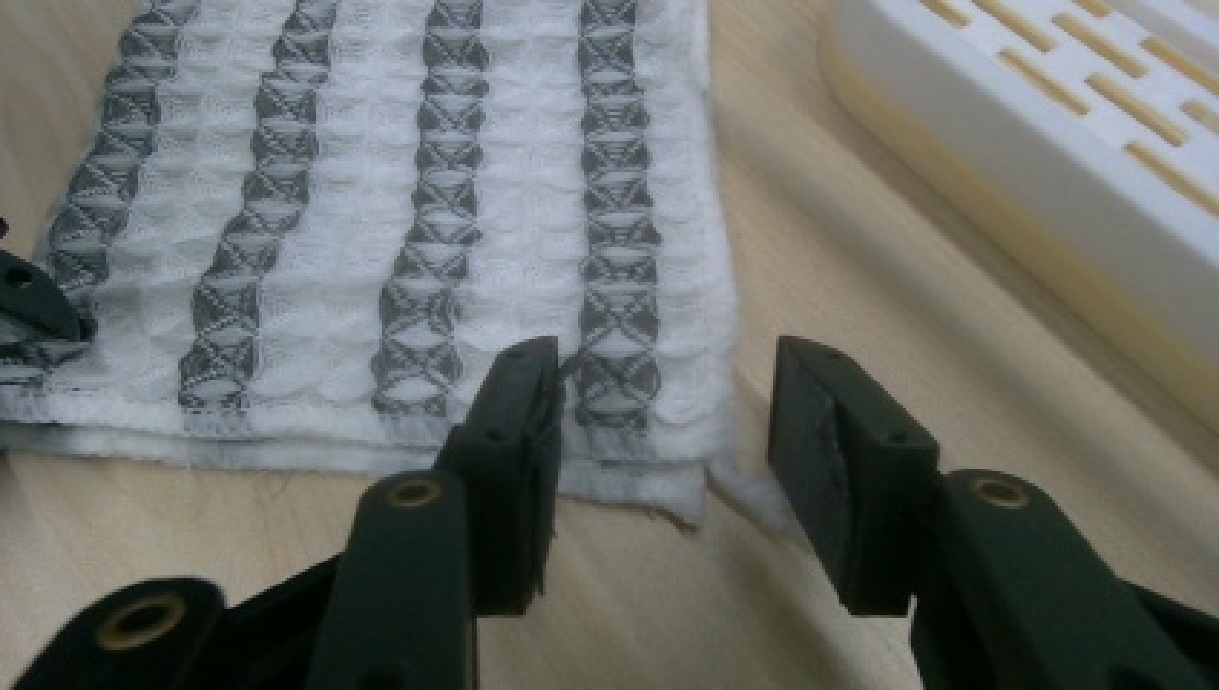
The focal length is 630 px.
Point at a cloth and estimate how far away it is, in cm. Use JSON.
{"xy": [392, 188], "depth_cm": 12.9}
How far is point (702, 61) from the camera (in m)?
0.15
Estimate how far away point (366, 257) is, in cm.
12.3
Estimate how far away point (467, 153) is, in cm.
13.3
